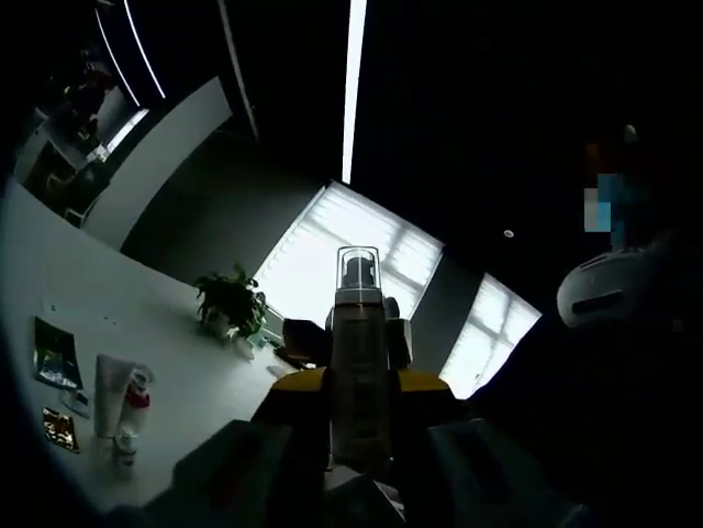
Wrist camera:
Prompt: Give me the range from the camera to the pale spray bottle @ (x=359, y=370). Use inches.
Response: 4.1 in

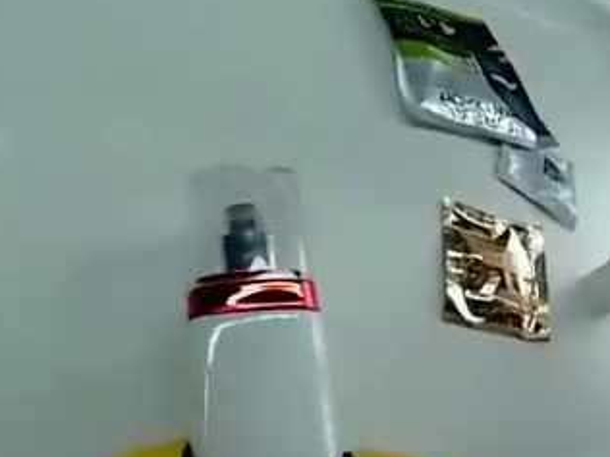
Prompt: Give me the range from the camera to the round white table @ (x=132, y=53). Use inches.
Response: 7.7 in

